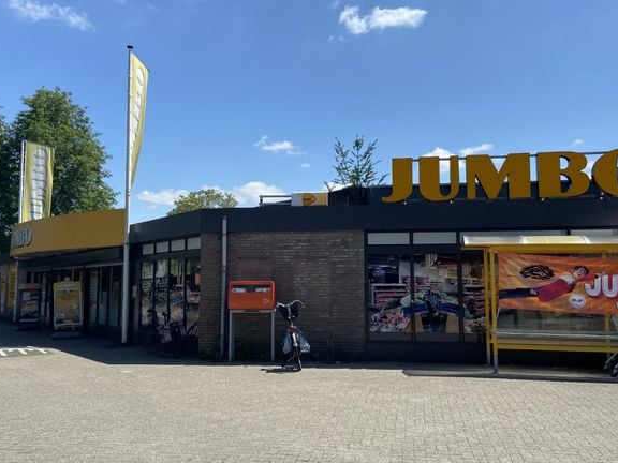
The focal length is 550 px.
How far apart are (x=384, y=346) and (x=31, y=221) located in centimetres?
1421

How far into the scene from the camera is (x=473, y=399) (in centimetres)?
787

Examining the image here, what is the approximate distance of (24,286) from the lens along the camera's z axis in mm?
20491

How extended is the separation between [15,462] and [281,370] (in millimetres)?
5821

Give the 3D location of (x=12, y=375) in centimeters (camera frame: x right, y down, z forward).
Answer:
(-542, 264, 1003)

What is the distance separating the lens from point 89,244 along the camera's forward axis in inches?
623

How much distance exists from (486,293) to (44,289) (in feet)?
60.9

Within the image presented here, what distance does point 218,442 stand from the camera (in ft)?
18.9

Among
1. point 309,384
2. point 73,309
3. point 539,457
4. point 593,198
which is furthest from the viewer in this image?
point 73,309

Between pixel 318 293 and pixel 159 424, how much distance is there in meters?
5.65

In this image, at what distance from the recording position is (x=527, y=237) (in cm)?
1052

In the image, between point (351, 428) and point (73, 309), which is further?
point (73, 309)

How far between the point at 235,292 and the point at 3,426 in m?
5.47

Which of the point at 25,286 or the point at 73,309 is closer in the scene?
the point at 73,309

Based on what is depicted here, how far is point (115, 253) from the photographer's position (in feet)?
51.3

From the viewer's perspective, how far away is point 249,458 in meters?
5.24

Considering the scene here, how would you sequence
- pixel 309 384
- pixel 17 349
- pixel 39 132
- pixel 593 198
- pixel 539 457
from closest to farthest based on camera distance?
pixel 539 457
pixel 309 384
pixel 593 198
pixel 17 349
pixel 39 132

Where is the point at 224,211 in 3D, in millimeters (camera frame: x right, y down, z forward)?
(-1879, -442, 12246)

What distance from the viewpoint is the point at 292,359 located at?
1115 cm

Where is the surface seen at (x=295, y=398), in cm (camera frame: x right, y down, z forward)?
(-19, 242, 795)

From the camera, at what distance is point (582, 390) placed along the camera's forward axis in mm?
8546

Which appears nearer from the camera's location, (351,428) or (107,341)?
(351,428)

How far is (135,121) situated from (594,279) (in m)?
12.2
